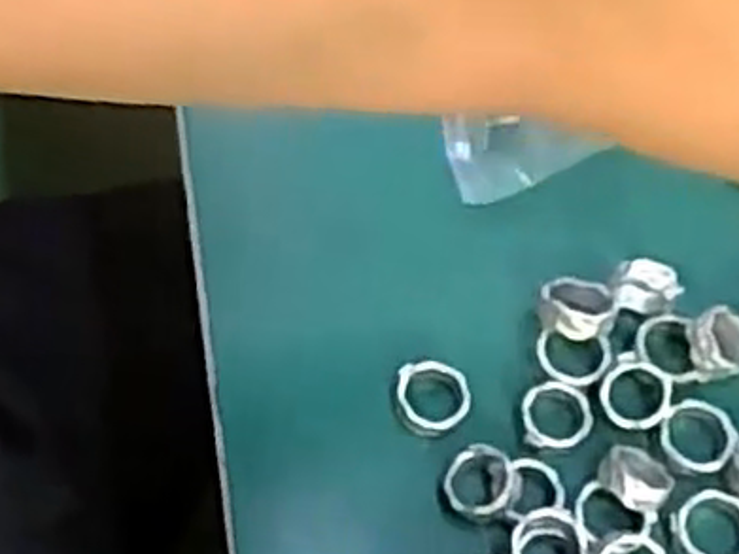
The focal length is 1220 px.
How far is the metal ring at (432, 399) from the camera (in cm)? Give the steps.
Opposite edges: (392, 399), (472, 399)
True span ≈ 2.4 cm
Span in pixels = 472 - 392 = 80 px
Depth = focal length · true span / span in pixels = 1220 · 2.4 / 80 = 36.6 cm
